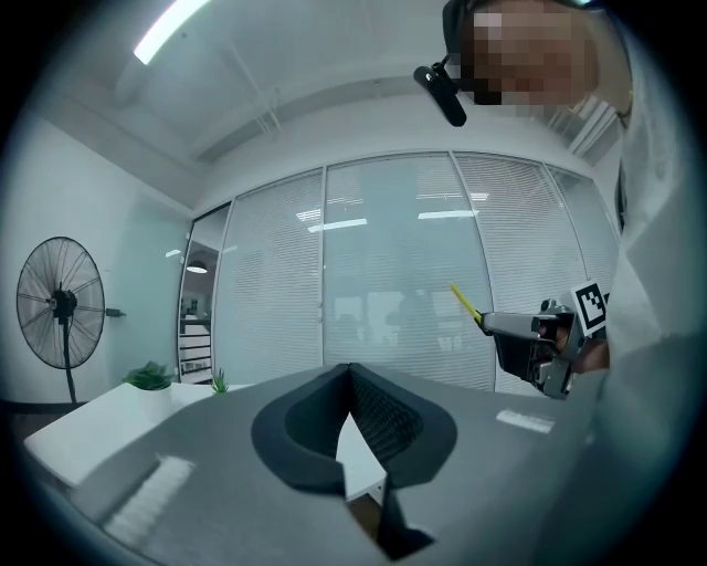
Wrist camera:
1. Is the gap between the camera and the point at <446, 307> smaller than 80 inches?
[a] No [b] Yes
[b]
2. Compute the norm of the vector from the point at <446, 307> to the point at <208, 261>.
[a] 50.0 inches [b] 126.3 inches [c] 79.5 inches
[b]
3. If you measured straight from the point at <404, 287> to the point at <325, 215> with a ruler, what would you get?
[a] 20.6 inches [b] 49.0 inches [c] 13.4 inches [d] 31.8 inches
[d]
4. Tell me how far into the scene the point at <404, 287> sits, measured from the camera.
[a] 116.7 inches [b] 200.8 inches [c] 39.4 inches [d] 67.8 inches
[c]
